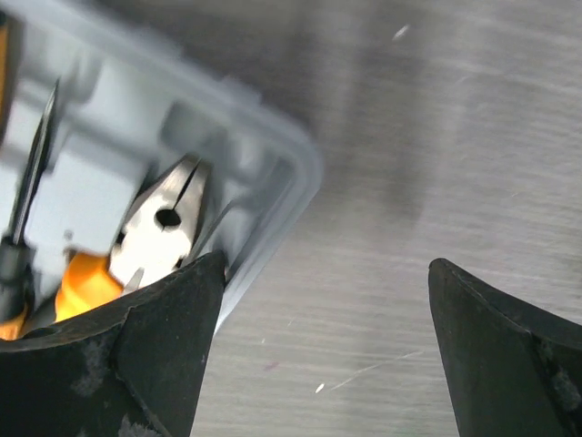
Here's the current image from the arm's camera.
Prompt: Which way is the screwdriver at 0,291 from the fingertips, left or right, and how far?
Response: From here, 0.124 meters left.

